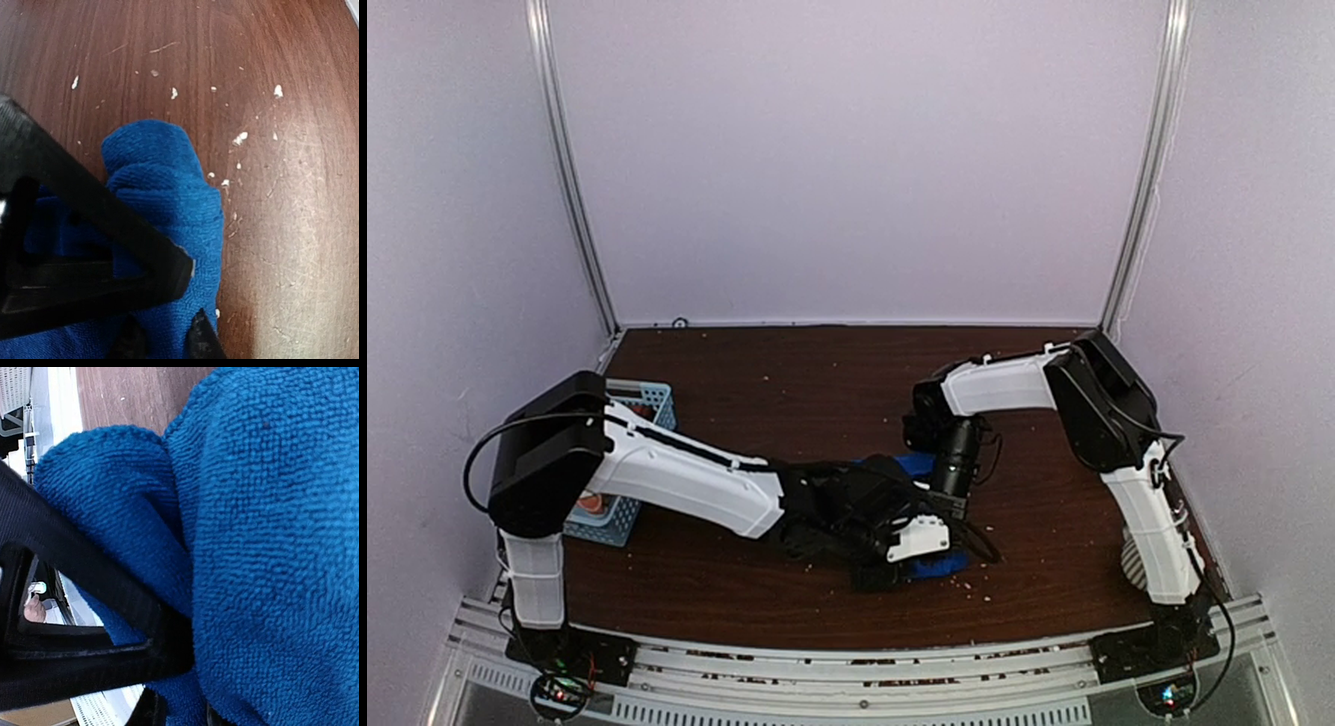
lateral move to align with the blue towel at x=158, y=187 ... 0.003 m to the left
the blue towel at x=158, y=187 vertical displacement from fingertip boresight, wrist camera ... 0.053 m up
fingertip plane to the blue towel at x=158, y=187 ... 0.011 m
